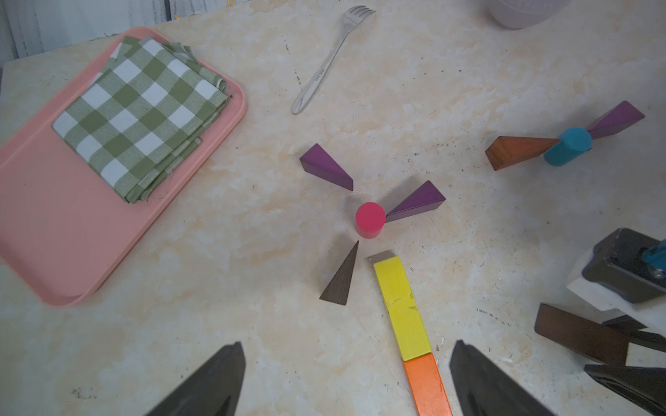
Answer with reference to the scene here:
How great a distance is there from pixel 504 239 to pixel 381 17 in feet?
1.066

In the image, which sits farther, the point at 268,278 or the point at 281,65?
the point at 281,65

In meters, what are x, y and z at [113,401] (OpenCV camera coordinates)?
(-0.223, 0.165, 0.226)

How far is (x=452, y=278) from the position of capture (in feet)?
0.798

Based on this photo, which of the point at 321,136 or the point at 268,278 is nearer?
the point at 268,278

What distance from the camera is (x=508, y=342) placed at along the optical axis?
227mm

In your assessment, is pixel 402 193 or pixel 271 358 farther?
pixel 402 193

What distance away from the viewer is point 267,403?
0.222m

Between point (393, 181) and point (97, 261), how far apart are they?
0.342 meters

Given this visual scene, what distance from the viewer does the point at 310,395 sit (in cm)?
22.3

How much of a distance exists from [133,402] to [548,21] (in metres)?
0.652

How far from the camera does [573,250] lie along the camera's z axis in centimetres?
24.6

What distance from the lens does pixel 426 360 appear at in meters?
0.214

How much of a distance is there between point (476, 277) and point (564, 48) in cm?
31.9

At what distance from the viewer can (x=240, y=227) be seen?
265mm

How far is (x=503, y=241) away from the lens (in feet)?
0.823

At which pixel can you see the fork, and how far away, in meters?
[321, 73], 0.309 meters

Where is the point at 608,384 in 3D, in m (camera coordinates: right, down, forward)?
(0.222, 0.128, 0.192)
